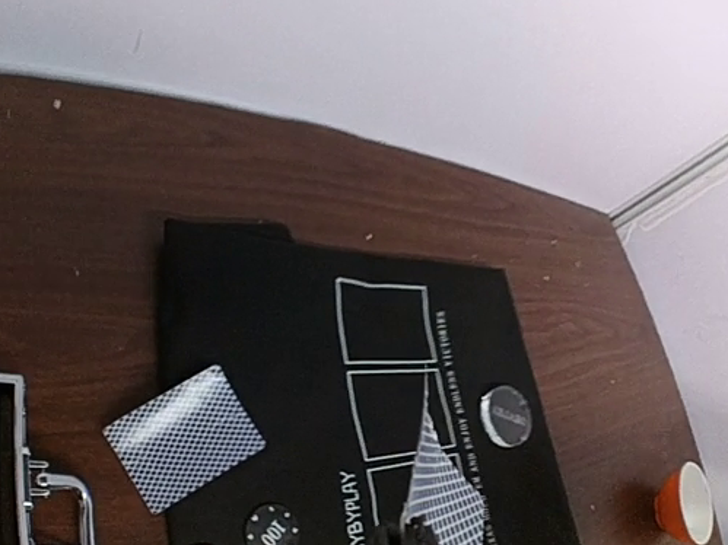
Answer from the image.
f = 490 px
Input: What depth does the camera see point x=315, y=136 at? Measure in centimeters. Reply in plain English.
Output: Point x=315, y=136 appears at a camera distance of 49.2 centimeters.
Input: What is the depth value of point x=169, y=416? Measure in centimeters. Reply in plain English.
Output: The estimated depth of point x=169, y=416 from the camera is 27.1 centimeters.
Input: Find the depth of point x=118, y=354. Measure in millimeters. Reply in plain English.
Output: Measured from the camera, point x=118, y=354 is 288 millimeters away.
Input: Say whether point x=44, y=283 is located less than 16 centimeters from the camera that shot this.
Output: No
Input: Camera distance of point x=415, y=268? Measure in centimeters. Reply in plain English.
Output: The z-distance from the camera to point x=415, y=268 is 46.0 centimeters.
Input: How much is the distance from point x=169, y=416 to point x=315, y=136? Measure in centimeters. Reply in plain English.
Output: The real-world distance between point x=169, y=416 and point x=315, y=136 is approximately 32.3 centimeters.
